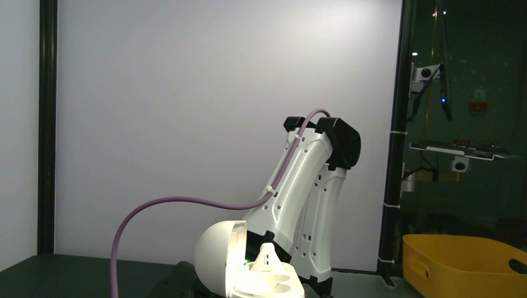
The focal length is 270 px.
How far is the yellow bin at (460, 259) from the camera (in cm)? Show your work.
Actual span ≈ 29.6 cm
Edge pixels: (403, 266), (509, 266)
Apparent span = 509 - 403 = 106 px
Depth = focal length × actual span / apparent span = 270 × 29.6 / 106 = 75.4 cm
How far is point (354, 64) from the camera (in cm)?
74.5
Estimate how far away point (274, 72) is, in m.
0.76
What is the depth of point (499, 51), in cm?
79.9
